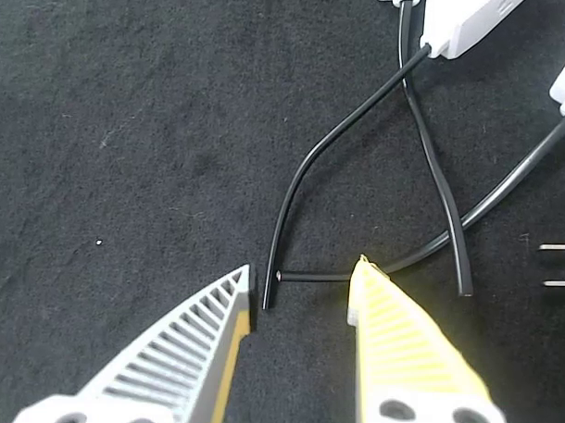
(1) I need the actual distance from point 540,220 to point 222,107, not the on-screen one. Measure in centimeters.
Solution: approximately 14.2cm
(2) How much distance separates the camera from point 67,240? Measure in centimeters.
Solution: approximately 19.9cm
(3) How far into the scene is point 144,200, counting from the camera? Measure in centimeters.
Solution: approximately 19.6cm
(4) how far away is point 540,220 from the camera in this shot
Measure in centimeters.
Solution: approximately 16.2cm
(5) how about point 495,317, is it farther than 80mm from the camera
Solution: yep
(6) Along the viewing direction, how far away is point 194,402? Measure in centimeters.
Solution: approximately 8.3cm
